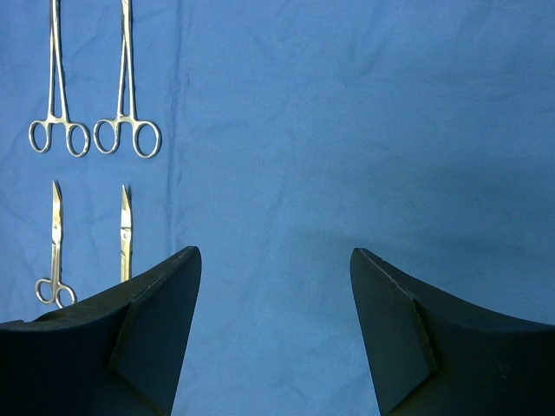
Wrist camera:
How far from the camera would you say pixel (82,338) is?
0.063 metres.
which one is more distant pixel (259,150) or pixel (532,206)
Pixel (259,150).
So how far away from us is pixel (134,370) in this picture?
0.084 metres.
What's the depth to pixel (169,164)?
0.284 metres.
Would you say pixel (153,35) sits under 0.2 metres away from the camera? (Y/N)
N.
